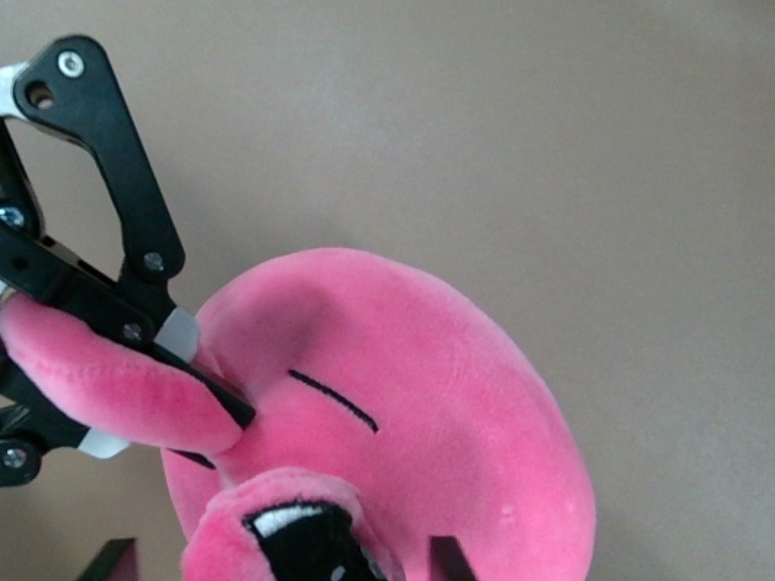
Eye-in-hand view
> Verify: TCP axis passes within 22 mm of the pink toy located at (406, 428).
no
